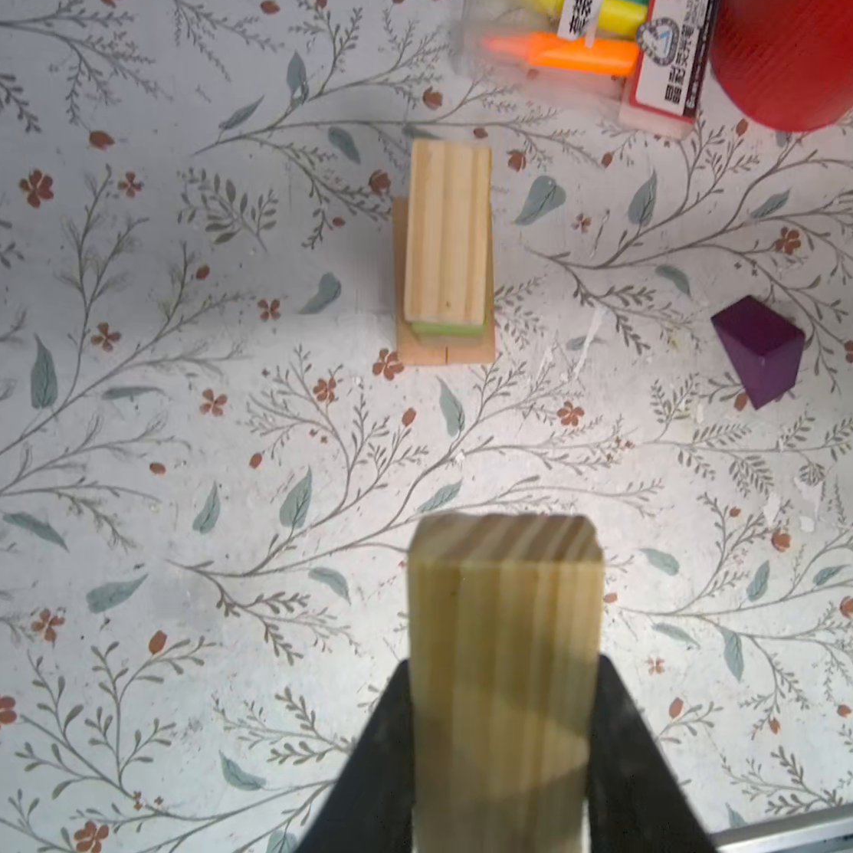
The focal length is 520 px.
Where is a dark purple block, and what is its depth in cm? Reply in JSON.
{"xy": [763, 343], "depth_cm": 28.0}
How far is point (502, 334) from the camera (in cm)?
29.1
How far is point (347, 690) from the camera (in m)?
0.280
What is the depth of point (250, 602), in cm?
27.5
